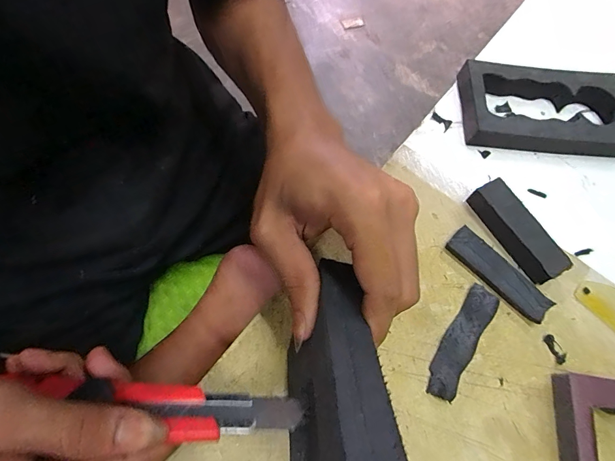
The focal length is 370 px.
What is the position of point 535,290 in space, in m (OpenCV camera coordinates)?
(0.165, 0.043, 0.265)

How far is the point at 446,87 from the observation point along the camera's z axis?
125.4 centimetres

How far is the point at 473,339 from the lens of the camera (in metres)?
0.26

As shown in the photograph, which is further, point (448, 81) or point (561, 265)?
point (448, 81)

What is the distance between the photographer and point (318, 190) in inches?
6.87

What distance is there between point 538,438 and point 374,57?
1.33 m

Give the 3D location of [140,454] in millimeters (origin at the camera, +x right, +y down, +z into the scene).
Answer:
(-76, 102, 166)

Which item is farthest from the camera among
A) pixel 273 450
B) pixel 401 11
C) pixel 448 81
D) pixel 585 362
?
pixel 401 11

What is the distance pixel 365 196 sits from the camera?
0.16m

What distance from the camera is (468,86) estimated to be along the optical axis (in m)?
0.33

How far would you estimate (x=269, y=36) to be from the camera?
27.4 cm

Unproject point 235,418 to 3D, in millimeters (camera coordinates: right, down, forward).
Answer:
(-36, 93, 182)

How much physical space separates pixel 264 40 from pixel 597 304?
1.026 ft

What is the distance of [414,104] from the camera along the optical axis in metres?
1.25

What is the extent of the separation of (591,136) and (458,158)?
0.357 feet

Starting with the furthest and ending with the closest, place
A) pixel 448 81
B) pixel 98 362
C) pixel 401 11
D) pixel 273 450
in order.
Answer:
pixel 401 11, pixel 448 81, pixel 273 450, pixel 98 362

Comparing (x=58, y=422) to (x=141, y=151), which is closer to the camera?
(x=58, y=422)

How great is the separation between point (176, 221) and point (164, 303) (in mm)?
141

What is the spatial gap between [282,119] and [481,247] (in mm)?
174

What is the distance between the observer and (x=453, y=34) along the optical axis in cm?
138.9

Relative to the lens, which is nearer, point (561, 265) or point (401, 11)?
point (561, 265)

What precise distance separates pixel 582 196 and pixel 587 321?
0.11 meters

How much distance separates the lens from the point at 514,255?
27.7 centimetres
